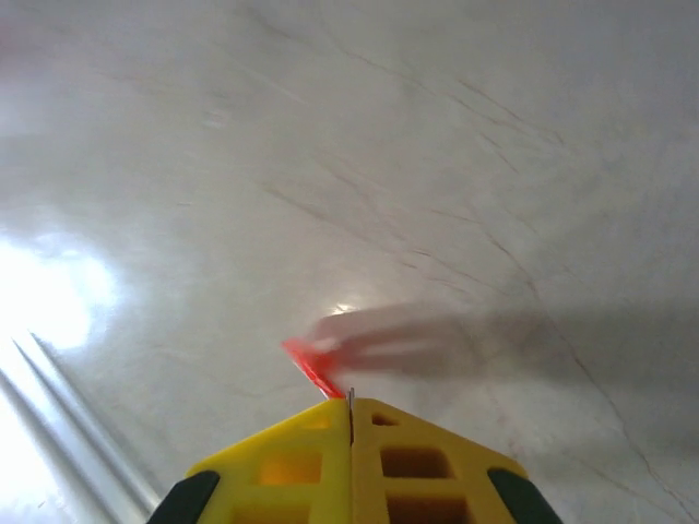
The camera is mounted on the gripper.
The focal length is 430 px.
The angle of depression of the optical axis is 62°.
